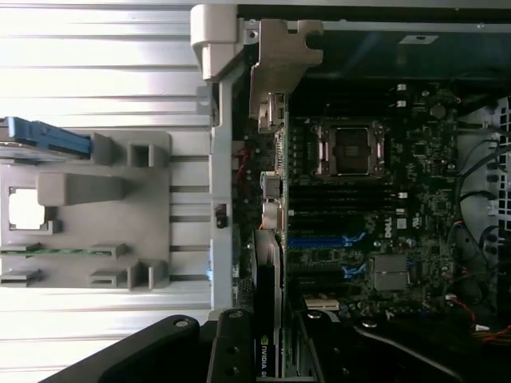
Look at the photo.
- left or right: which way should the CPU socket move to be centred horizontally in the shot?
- Left
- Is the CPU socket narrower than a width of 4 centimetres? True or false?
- False
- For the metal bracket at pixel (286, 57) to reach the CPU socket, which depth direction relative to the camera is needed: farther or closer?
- Farther
